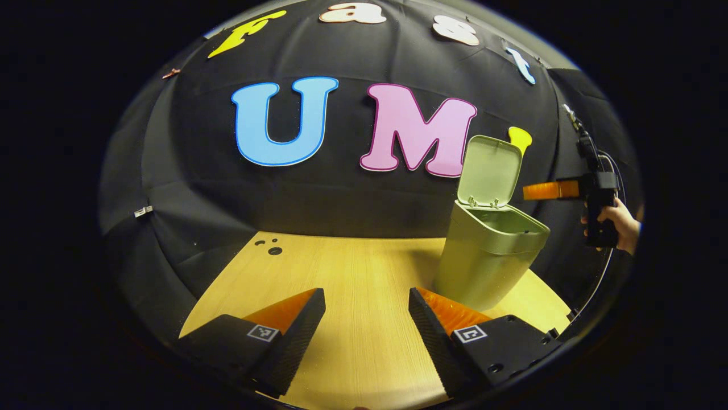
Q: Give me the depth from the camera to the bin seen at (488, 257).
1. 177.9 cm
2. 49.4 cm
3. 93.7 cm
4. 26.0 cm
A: 4
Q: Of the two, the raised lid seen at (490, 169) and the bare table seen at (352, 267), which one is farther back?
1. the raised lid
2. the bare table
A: 2
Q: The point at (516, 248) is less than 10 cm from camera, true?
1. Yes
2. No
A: 2
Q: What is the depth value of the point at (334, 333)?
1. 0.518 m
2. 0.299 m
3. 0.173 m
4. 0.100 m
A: 2
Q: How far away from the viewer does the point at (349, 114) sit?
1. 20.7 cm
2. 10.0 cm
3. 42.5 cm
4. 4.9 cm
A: 3
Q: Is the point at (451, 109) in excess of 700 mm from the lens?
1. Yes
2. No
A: 2
